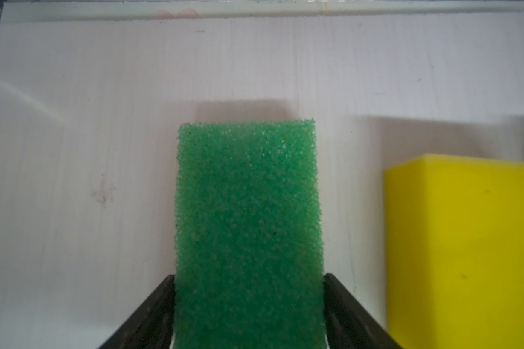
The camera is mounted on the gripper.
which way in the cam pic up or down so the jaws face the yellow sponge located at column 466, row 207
Up
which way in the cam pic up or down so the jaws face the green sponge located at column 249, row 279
Up
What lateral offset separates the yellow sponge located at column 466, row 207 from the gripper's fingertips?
Right: 3.5 inches
